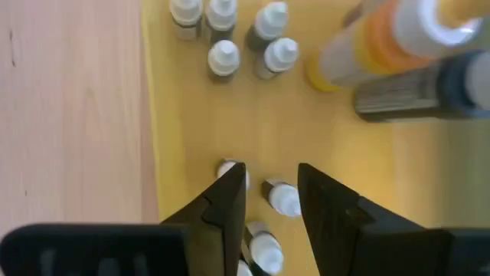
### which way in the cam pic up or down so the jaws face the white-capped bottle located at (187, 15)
up

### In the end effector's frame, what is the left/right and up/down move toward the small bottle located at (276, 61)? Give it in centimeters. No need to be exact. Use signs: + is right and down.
[1, -5]

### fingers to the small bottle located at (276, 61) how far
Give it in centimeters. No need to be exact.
8

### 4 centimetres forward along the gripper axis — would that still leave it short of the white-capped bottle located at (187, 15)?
yes

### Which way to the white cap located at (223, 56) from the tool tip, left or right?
left

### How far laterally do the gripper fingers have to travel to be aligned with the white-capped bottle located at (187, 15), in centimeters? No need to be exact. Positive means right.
-4

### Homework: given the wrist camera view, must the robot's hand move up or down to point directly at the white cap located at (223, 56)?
up

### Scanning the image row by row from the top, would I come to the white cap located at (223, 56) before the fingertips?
yes

